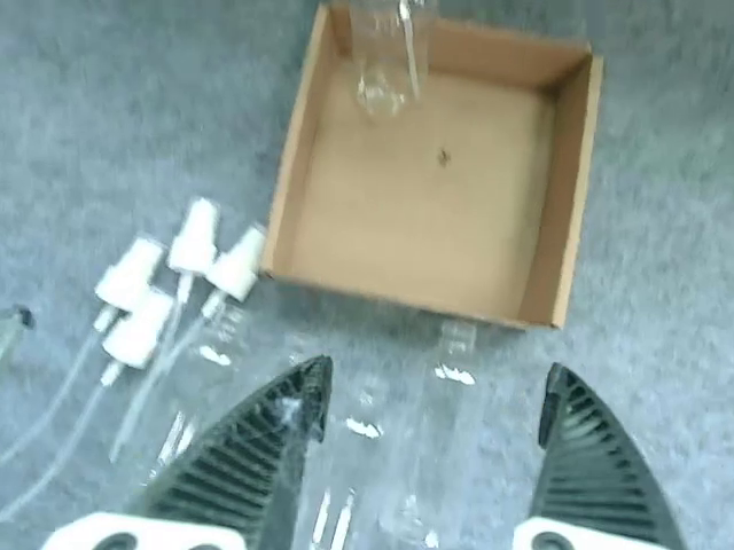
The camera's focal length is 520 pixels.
If the image's left-right axis were kept as is, which side of the white cap at (x=123, y=285) would the bottle at (x=421, y=515) be on: left or right?
Right

Say the white cap at (x=123, y=285) is blown rightward. Does it drift toward the edge or the middle of the image?
The middle

